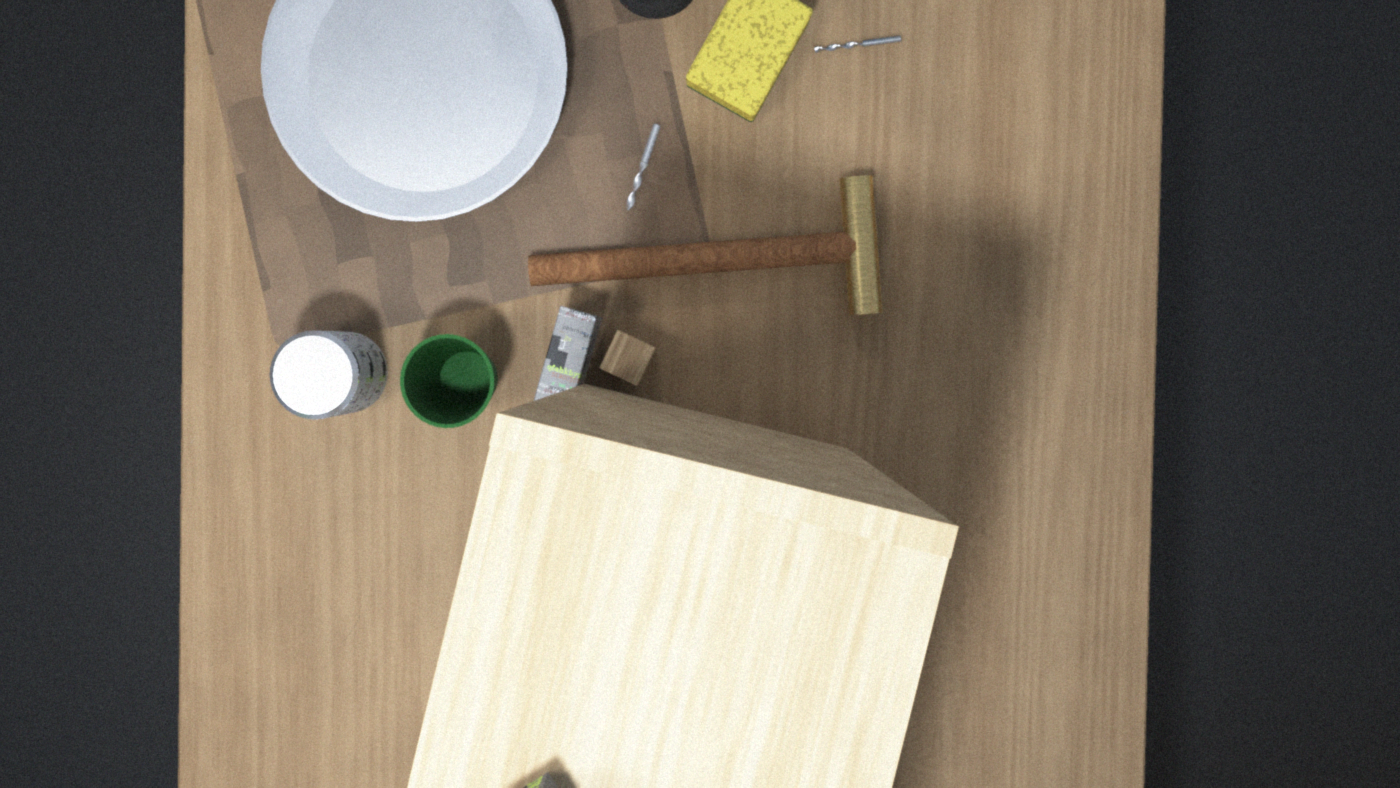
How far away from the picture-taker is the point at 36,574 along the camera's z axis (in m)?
1.982

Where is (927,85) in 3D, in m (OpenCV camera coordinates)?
(0.185, -0.250, 1.314)

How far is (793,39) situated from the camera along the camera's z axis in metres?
1.272

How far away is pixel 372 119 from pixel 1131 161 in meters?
0.617

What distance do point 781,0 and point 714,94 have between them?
90mm

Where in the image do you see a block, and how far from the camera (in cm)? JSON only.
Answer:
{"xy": [627, 357], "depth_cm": 127.9}

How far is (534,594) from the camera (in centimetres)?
75.5

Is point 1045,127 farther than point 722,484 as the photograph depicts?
Yes

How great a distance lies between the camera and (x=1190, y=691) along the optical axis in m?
1.987

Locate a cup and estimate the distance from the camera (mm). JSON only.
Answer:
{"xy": [447, 381], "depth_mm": 1317}

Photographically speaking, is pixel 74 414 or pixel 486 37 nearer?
pixel 486 37

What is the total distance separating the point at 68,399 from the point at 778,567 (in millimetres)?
1466

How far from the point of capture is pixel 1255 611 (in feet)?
6.509

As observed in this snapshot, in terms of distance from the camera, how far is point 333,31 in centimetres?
130.8

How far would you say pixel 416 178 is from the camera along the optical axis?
51.64 inches

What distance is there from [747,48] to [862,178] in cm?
13.7

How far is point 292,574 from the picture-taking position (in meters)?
1.326

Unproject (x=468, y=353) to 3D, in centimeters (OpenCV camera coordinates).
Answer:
(-18.8, -3.3, 131.7)

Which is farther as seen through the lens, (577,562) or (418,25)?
(418,25)
